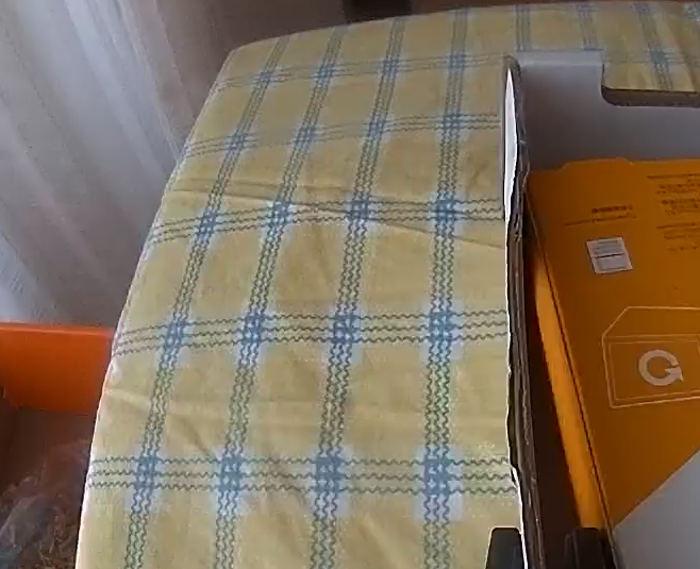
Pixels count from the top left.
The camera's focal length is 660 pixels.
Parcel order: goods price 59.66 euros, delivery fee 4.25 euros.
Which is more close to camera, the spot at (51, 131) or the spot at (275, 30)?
spot at (51, 131)
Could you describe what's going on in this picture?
A surface covered in checked fabric fills most of the view, with an open cardboard box on the right holding something flat and printed. A pale curtain hangs at the upper left, above a bright container on the lower left. Two dark gripper tips poke in at the bottom edge.
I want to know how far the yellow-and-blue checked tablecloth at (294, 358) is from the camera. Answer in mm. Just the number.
198
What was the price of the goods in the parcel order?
59.66 euros
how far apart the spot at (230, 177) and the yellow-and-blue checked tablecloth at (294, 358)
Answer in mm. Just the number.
94
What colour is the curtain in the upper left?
The curtain is a whitish grey.
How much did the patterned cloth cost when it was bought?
The photo doesn't show what the cloth cost, so I can't tell.
